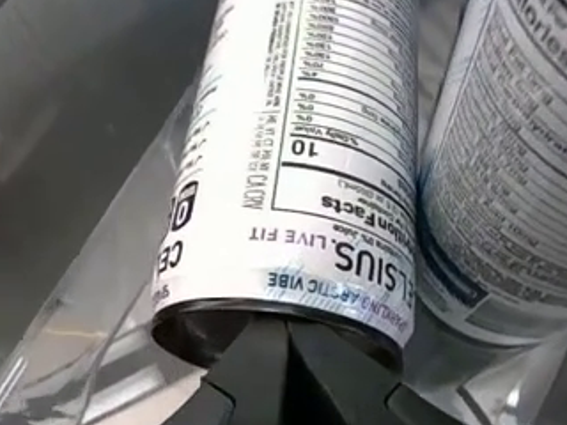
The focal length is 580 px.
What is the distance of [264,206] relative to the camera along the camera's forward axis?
0.10m

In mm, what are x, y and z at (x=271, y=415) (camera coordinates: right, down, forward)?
(-1, 23, 65)

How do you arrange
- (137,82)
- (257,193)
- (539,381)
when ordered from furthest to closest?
(137,82), (539,381), (257,193)

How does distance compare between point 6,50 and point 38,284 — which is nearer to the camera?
point 38,284

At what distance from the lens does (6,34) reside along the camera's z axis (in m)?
0.24

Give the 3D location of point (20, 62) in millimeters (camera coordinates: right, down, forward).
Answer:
(-111, -63, 235)

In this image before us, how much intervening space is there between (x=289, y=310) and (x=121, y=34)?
0.18 m

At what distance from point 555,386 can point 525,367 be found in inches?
0.40

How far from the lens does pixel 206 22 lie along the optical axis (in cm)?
23.5

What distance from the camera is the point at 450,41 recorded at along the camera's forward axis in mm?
221

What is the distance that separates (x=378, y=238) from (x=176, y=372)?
10.3cm

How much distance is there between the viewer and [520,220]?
95mm

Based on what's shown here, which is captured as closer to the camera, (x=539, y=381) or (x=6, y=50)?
(x=539, y=381)

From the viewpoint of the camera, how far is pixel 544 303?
0.377 ft

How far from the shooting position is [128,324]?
0.19 meters

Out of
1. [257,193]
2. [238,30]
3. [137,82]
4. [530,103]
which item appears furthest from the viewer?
[137,82]

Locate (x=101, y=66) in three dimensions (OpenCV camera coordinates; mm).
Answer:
(-74, -60, 231)

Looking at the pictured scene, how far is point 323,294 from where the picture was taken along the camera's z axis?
0.09m

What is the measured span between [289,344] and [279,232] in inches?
0.75

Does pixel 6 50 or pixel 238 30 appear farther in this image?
pixel 6 50

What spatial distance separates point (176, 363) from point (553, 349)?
11.5 centimetres

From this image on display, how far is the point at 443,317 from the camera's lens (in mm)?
146

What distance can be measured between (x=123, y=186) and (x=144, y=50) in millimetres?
61
